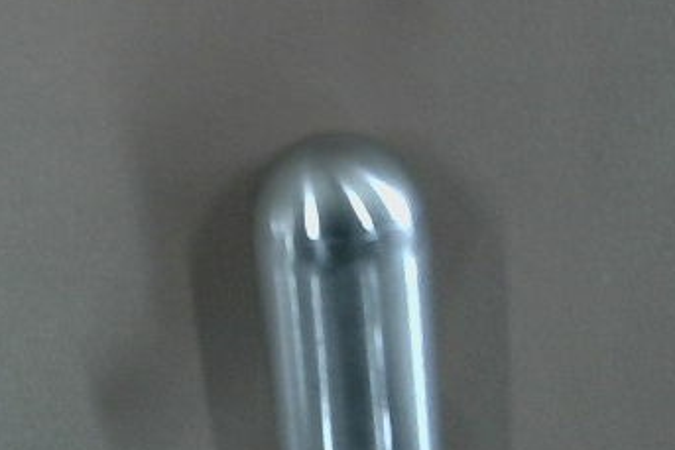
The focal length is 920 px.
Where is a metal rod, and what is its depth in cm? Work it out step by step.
Location: (341, 221)
Endpoints: (273, 360), (434, 348)
Apparent size = sqrt((434 - 273)**2 + (360 - 348)**2) = 161 px
Physical size ~ 2.5 cm
Depth = focal length * physical size / apparent size = 920 * 2.5 / 161 = 14.3 cm
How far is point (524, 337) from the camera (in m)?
0.15
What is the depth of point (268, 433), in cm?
15.6
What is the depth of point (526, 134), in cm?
13.5
